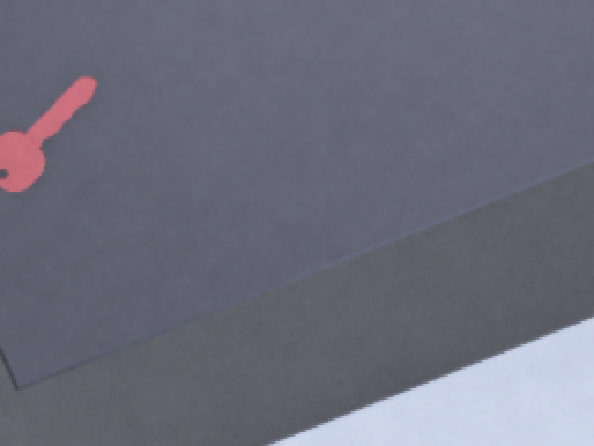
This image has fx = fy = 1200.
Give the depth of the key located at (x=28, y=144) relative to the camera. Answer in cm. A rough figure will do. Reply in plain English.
The key located at (x=28, y=144) sits 41 centimetres from the camera.

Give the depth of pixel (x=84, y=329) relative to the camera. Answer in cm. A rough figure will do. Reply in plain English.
Pixel (x=84, y=329) sits 43 centimetres from the camera.

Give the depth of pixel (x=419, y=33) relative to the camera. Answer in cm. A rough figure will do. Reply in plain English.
Pixel (x=419, y=33) sits 43 centimetres from the camera.

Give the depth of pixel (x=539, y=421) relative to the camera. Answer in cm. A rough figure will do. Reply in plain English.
Pixel (x=539, y=421) sits 104 centimetres from the camera.

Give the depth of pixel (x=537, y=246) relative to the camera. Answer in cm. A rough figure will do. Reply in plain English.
Pixel (x=537, y=246) sits 120 centimetres from the camera.

